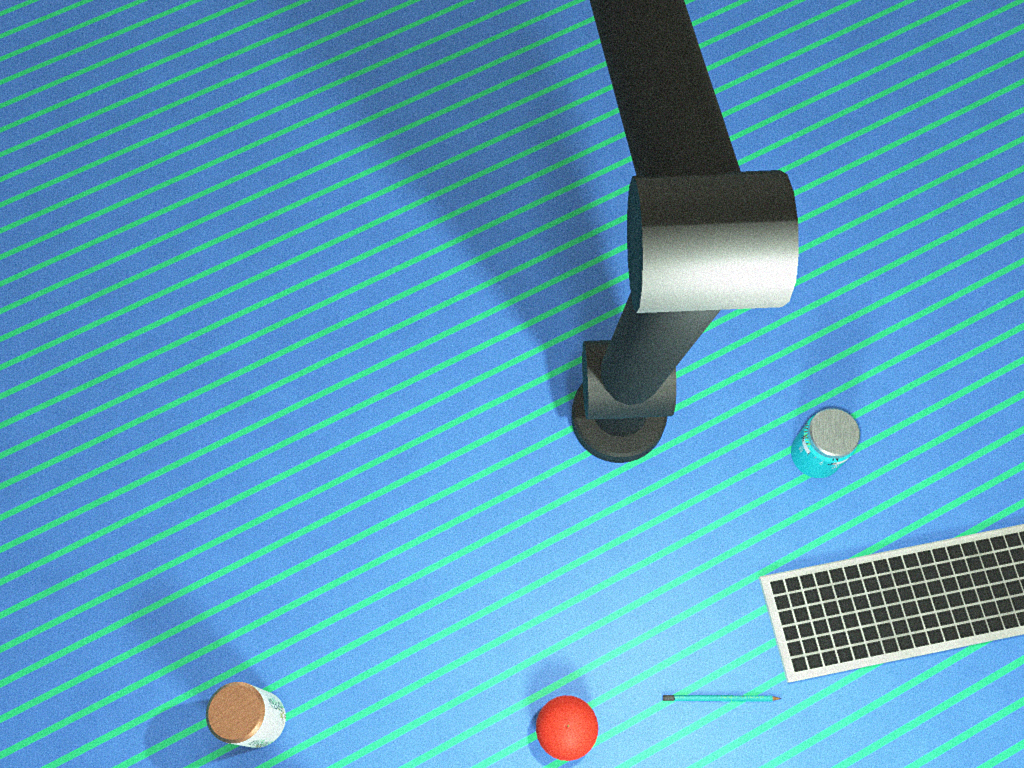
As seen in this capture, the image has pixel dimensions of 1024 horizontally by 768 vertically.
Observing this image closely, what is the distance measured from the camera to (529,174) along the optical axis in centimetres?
160.7

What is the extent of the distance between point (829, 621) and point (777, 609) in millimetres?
64

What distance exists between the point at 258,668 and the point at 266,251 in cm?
57.1

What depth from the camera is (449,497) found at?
1.444 metres

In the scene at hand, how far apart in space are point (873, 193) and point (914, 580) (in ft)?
1.819

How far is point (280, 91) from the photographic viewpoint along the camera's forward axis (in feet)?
5.449

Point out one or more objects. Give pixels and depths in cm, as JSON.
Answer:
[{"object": "jar", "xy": [825, 443], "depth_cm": 136.0}, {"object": "can", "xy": [245, 715], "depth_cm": 123.5}]

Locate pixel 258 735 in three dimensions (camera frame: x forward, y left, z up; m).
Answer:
(1.250, 0.283, -0.393)

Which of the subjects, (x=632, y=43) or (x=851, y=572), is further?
(x=851, y=572)

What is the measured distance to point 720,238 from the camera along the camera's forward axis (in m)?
0.731

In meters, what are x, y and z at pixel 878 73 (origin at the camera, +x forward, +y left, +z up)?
(1.660, -0.544, 0.461)

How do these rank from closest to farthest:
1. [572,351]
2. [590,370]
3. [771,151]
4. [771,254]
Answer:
[771,254] → [590,370] → [572,351] → [771,151]

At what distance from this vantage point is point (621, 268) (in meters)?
1.554

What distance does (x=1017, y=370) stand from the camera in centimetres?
149.5

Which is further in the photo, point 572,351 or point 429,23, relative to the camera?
point 429,23

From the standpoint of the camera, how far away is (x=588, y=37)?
5.537 feet

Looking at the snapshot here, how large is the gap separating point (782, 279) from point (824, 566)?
0.745 metres

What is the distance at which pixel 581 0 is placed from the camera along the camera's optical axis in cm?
171.1
